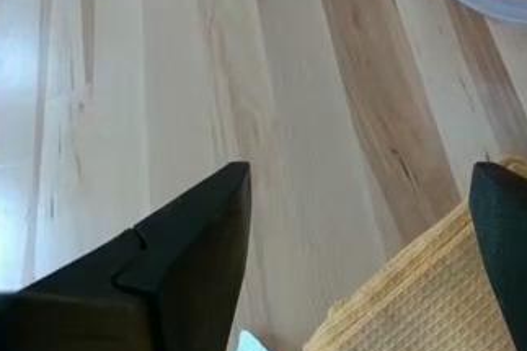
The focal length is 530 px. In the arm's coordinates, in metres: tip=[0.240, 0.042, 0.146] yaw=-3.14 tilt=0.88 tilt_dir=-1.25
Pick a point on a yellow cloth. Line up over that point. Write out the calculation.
Yellow cloth: pixel (444, 314)
Going straight down, the gripper lands at: (458, 275)
Offset right in the image ≈ -0.007 m
Offset up in the image ≈ -0.014 m
Image right, in the arm's axes = (cos(yaw), sin(yaw)) = (cos(-3.14), sin(-3.14)) = (-1.000, -0.002)
Image up, in the arm's axes = (-sin(yaw), cos(yaw)) = (0.002, -1.000)
Move = offset right × image right + offset up × image up = -0.007 × (-1.000, -0.002) + (-0.014) × (0.002, -1.000) = (0.007, 0.014) m
Goal = tip + move = (0.240, 0.042) + (0.007, 0.014) = (0.247, 0.056) m
Distance to move = √(0.007² + 0.014²) = 0.016 m
Lined up to begin with (within 0.02 m)? 0.016 < 0.02, so yes
